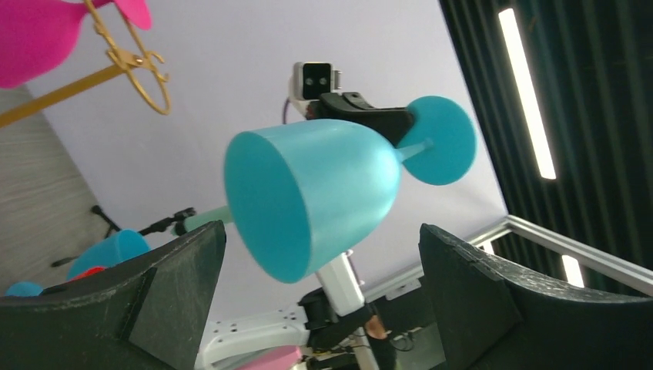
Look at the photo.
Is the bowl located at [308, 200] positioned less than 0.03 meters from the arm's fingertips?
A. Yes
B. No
A. Yes
